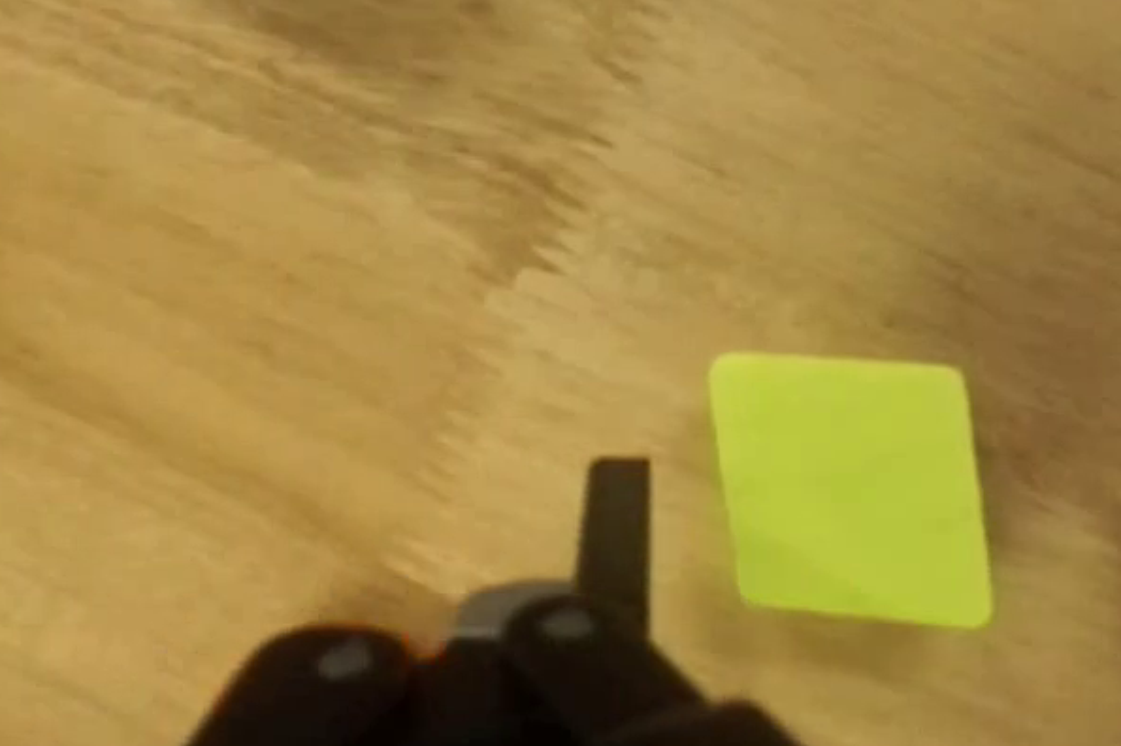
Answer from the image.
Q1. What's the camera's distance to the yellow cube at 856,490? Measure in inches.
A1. 5.9

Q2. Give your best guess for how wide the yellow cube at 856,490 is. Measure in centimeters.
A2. 2.8

